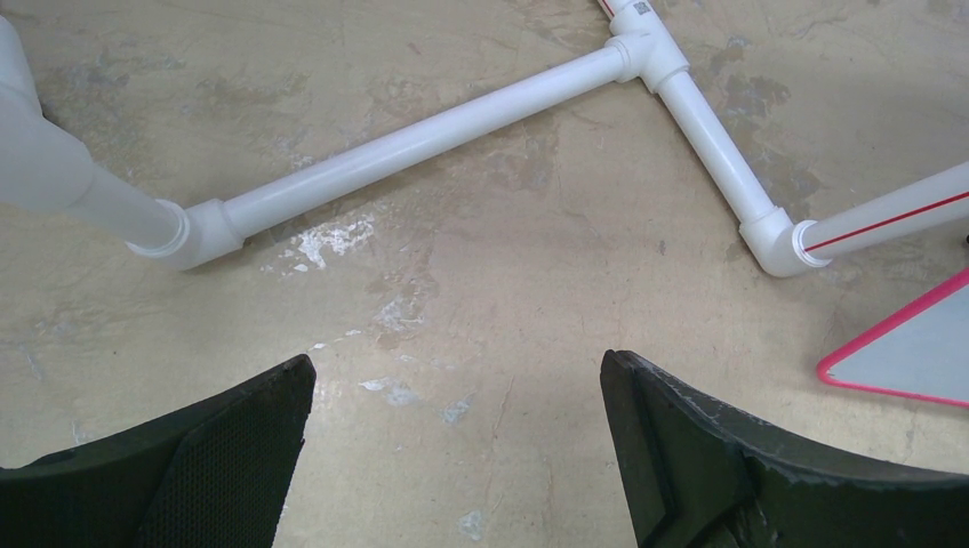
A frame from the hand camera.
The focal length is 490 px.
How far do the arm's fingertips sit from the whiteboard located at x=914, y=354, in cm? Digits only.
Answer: 32.0
